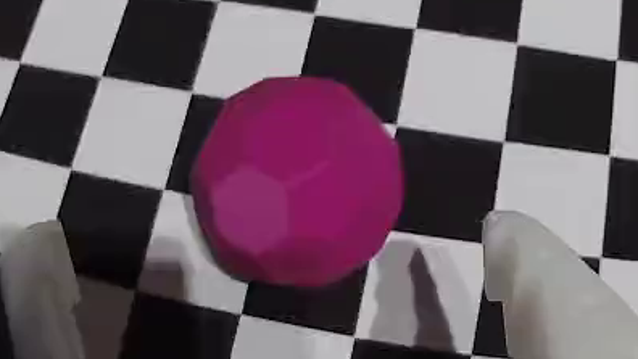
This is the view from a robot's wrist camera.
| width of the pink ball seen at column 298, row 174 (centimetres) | 3.3 |
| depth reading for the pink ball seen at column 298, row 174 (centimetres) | 12.6 |
